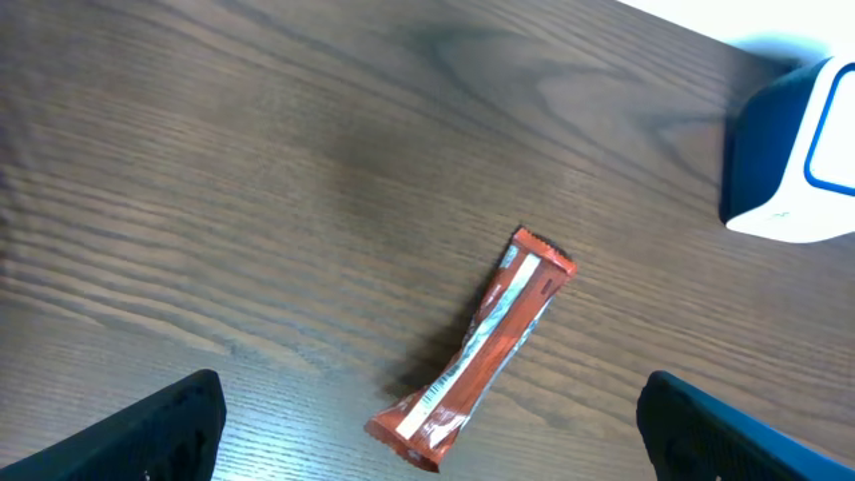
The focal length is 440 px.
According to the camera on the gripper, do we move up or down to point at the red-orange snack bar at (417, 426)?
down

Moving forward 6 centimetres along where it's aimed, does the hand stay short of the red-orange snack bar? (yes/no)
yes

